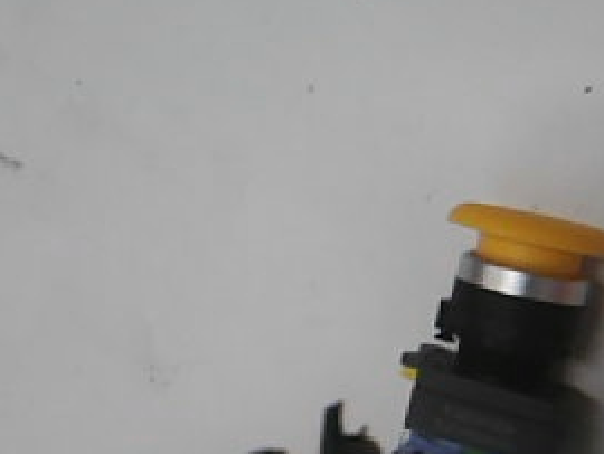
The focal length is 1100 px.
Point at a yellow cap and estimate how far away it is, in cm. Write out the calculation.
Location: (538, 244)
Endpoints: (527, 272), (539, 215)
Size in the image = sqrt((539 - 527)**2 + (272 - 215)**2) = 58 px
Physical size ~ 1.3 cm
Depth = focal length * physical size / size in the image = 1100 * 1.3 / 58 = 24.7 cm
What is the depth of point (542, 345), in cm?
24.3
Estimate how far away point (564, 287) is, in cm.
24.1
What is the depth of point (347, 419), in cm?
27.8
